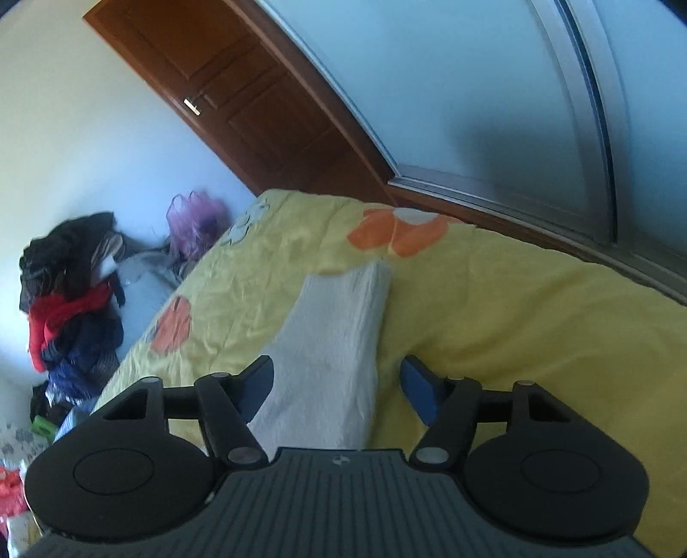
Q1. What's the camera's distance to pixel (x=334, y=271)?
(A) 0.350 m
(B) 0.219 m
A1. B

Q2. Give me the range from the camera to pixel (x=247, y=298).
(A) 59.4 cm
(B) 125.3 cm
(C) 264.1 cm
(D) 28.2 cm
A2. D

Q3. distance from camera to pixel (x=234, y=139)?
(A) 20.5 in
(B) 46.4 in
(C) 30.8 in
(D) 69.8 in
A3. D

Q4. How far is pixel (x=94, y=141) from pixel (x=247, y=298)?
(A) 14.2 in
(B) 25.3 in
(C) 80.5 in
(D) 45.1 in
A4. C

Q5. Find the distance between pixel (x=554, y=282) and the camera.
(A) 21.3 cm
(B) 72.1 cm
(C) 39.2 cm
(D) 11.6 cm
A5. D

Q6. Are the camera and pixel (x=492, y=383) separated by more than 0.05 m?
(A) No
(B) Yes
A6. B

